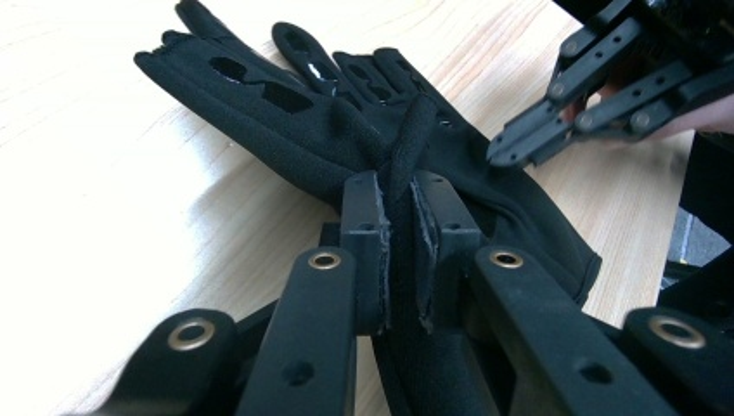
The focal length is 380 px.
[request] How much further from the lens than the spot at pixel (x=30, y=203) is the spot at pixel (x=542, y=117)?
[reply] roughly 5 centimeters
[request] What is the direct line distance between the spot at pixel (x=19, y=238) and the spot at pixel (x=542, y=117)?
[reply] roughly 23 centimeters
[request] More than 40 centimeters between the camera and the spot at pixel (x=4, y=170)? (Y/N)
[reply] N
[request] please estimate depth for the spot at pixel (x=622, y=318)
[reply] roughly 21 centimeters
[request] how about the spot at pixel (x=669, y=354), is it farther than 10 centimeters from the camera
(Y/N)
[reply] N
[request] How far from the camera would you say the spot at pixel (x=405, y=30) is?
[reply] roughly 27 centimeters
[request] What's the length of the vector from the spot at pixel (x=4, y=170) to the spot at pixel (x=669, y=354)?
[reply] roughly 21 centimeters
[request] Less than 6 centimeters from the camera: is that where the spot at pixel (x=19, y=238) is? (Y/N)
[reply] N
